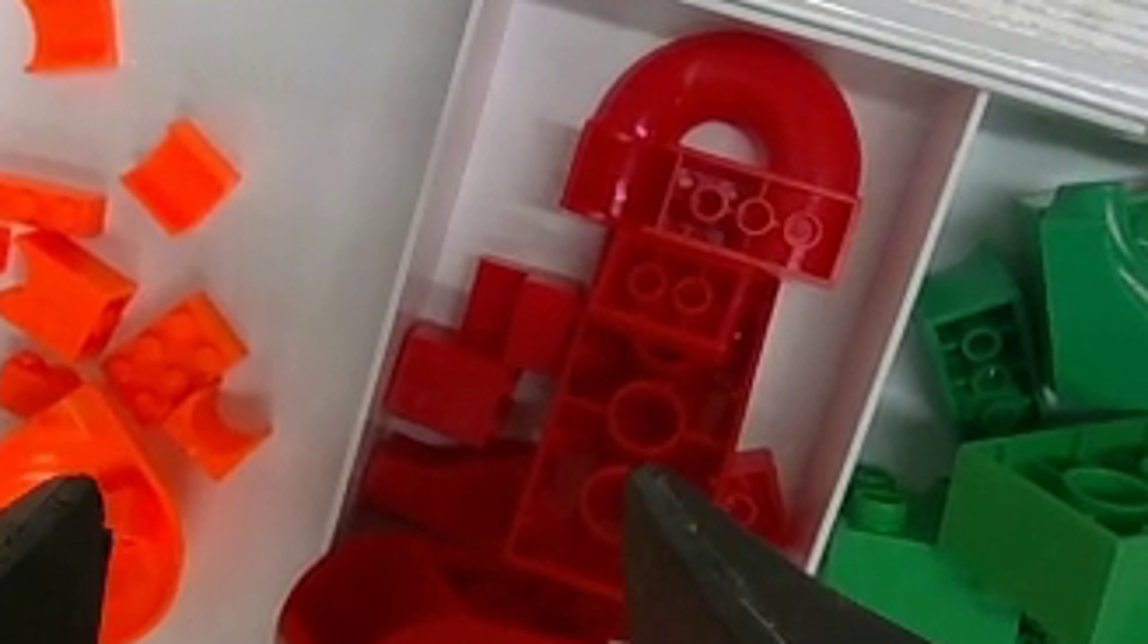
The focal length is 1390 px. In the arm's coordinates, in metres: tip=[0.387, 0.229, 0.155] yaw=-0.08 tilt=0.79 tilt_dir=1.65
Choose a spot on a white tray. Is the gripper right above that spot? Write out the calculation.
White tray: at (397, 64)
Going straight down, the gripper lands at: (477, 373)
Offset right in the image ≈ -0.017 m
Offset up in the image ≈ 0.056 m
Image right, in the arm's axes = (cos(yaw), sin(yaw)) = (cos(-0.08), sin(-0.08)) = (0.997, -0.080)
Image up, in the arm's axes = (-sin(yaw), cos(yaw)) = (0.080, 0.997)
Move = offset right × image right + offset up × image up = -0.017 × (0.997, -0.080) + 0.056 × (0.080, 0.997) = (-0.012, 0.057) m
New position = tip + move = (0.387, 0.229) + (-0.012, 0.057) = (0.375, 0.286) m
Distance to move = √((-0.012)² + 0.057²) = 0.058 m
Lined up (within 0.02 m)? 0.058 ≥ 0.02, so no
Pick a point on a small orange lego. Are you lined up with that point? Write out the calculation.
Small orange lego: at (71, 15)
Going straight down, the gripper lands at: (477, 373)
Offset right in the image ≈ -0.079 m
Offset up in the image ≈ 0.067 m
Image right, in the arm's axes = (cos(yaw), sin(yaw)) = (cos(-0.08), sin(-0.08)) = (0.997, -0.080)
Image up, in the arm's axes = (-sin(yaw), cos(yaw)) = (0.080, 0.997)
Move = offset right × image right + offset up × image up = -0.079 × (0.997, -0.080) + 0.067 × (0.080, 0.997) = (-0.073, 0.073) m
New position = tip + move = (0.387, 0.229) + (-0.073, 0.073) = (0.314, 0.302) m
Distance to move = √((-0.073)² + 0.073²) = 0.103 m
Lined up (within 0.02 m)? 0.103 ≥ 0.02, so no
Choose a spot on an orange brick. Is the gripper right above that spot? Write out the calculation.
Orange brick: at (8, 197)
Going straight down, the gripper lands at: (477, 373)
Offset right in the image ≈ -0.092 m
Offset up in the image ≈ 0.033 m
Image right, in the arm's axes = (cos(yaw), sin(yaw)) = (cos(-0.08), sin(-0.08)) = (0.997, -0.080)
Image up, in the arm's axes = (-sin(yaw), cos(yaw)) = (0.080, 0.997)
Move = offset right × image right + offset up × image up = -0.092 × (0.997, -0.080) + 0.033 × (0.080, 0.997) = (-0.089, 0.040) m
New position = tip + move = (0.387, 0.229) + (-0.089, 0.040) = (0.298, 0.269) m
Distance to move = √((-0.089)² + 0.040²) = 0.098 m
Lined up (within 0.02 m)? 0.098 ≥ 0.02, so no
